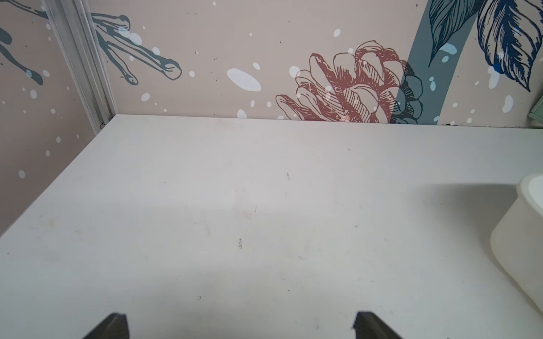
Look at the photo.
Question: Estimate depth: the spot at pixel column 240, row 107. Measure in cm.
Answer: 48.0 cm

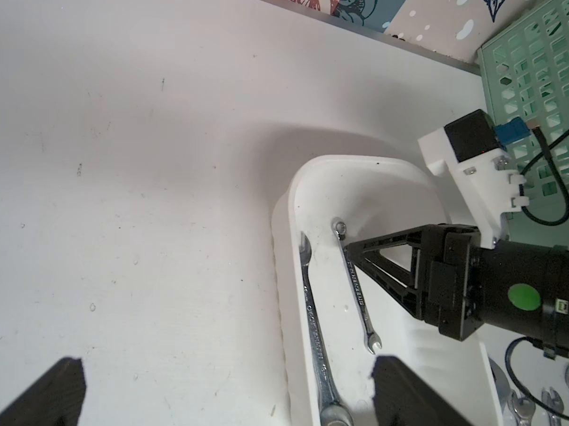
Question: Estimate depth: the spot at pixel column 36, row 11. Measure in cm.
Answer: 27.1 cm

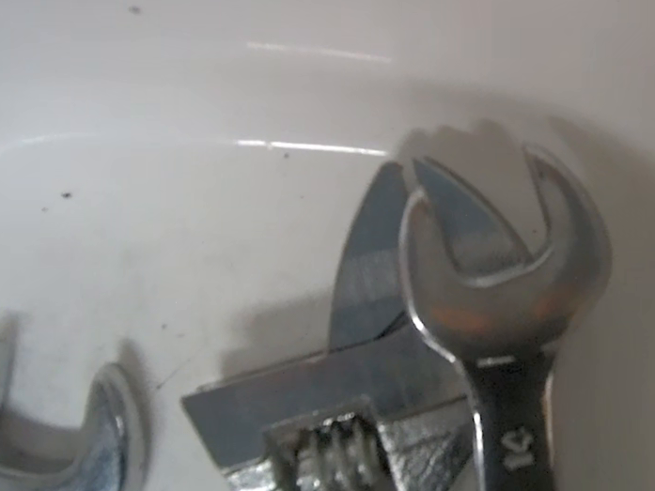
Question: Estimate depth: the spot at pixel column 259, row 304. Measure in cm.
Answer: 11.4 cm

